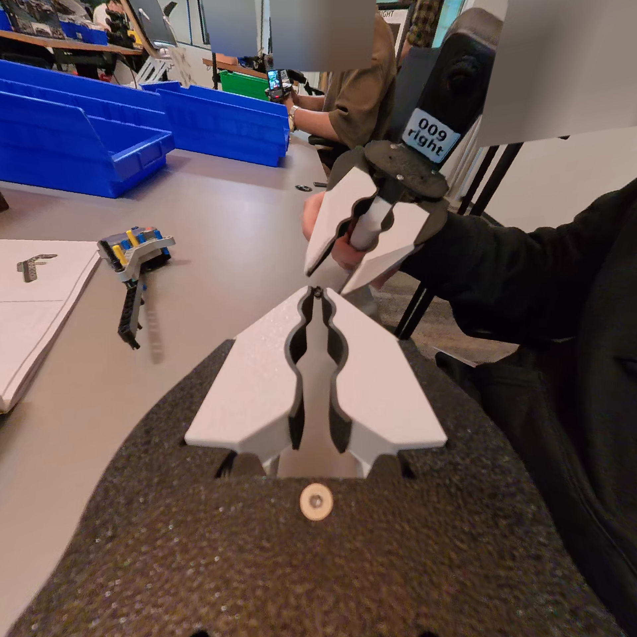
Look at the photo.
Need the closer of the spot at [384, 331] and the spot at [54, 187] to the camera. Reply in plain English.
For the spot at [384, 331] versus the spot at [54, 187], closer to the camera is the spot at [384, 331].

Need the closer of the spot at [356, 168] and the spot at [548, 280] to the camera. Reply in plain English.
For the spot at [356, 168] versus the spot at [548, 280], closer to the camera is the spot at [356, 168].

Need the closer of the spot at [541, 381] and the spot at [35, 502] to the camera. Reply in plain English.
For the spot at [541, 381] versus the spot at [35, 502], closer to the camera is the spot at [35, 502].

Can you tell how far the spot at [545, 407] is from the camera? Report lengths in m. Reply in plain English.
The spot at [545, 407] appears at a camera distance of 0.237 meters.

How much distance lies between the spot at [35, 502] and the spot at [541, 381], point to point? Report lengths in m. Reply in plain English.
Going straight from the spot at [35, 502] to the spot at [541, 381] covers 0.378 meters.

